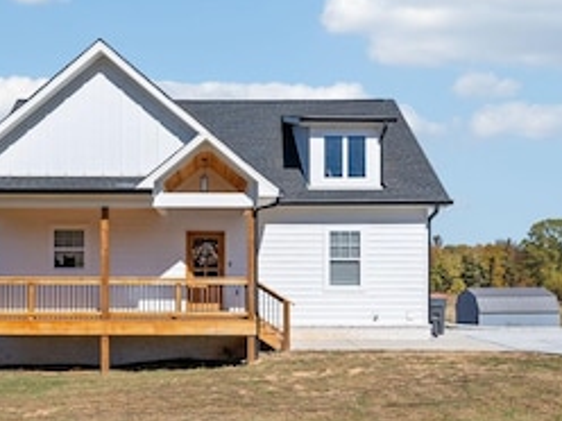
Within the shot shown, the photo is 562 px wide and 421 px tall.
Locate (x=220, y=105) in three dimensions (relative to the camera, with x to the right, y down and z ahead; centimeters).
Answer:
(-197, -335, 2597)

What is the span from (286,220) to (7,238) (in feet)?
24.7

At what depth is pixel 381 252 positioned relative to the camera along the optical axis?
73.8 ft

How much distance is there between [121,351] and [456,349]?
27.0 ft

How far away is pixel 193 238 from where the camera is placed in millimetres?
20591

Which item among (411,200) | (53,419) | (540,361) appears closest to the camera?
(53,419)

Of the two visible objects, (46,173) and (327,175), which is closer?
(46,173)

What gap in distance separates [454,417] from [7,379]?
9.33m

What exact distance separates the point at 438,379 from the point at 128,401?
5480mm

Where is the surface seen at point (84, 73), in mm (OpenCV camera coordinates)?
(-4856, -3367, 19676)

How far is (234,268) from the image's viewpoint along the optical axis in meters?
20.8

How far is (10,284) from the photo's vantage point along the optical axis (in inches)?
702

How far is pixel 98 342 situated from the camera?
65.0 feet

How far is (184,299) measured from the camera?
1981cm

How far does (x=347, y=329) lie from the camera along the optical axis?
872 inches

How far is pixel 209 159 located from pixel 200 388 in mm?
6363

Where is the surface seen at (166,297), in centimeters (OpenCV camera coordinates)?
(-296, 226, 2031)

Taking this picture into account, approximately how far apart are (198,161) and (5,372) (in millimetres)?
6676

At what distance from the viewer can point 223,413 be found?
12342 millimetres

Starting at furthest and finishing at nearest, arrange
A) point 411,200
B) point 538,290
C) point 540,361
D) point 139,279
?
point 538,290 > point 411,200 > point 139,279 > point 540,361

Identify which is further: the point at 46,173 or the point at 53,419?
the point at 46,173

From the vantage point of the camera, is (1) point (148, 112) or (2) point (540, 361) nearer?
(2) point (540, 361)

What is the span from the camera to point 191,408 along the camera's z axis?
12754 mm
